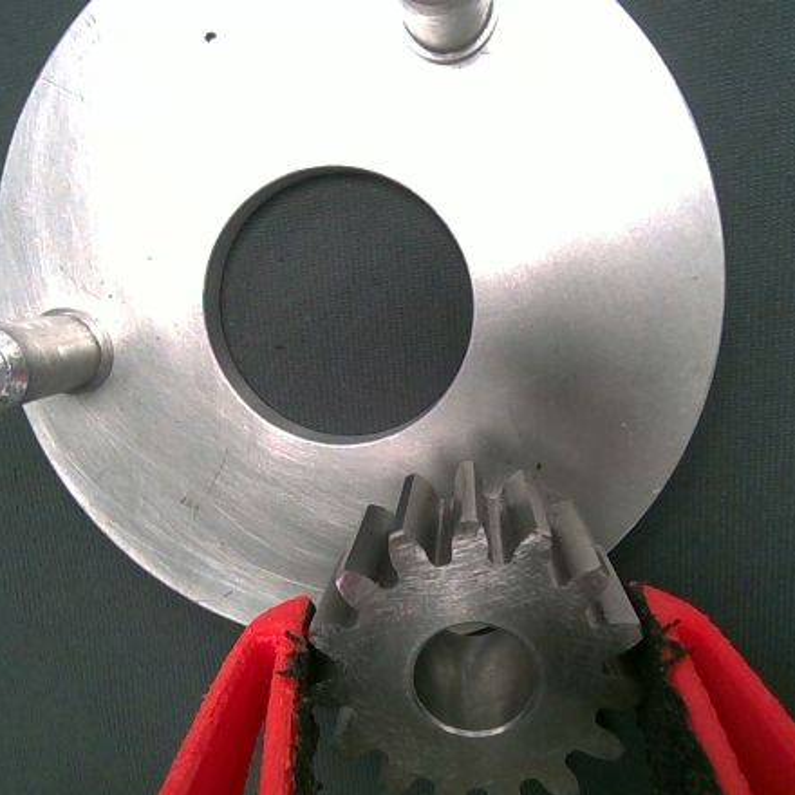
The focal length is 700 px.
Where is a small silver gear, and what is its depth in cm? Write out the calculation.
Location: (477, 622)
Edges: (313, 627), (623, 653)
Size in pixels = sqrt((623 - 313)**2 + (653 - 627)**2) = 311 px
Physical size ~ 3.7 cm
Distance from the camera = focal length * physical size / size in pixels = 700 * 3.7 / 311 = 8.3 cm
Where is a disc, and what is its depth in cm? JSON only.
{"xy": [553, 149], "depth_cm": 11.5}
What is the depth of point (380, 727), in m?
0.09
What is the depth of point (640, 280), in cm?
11.8
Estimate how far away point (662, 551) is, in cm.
13.6
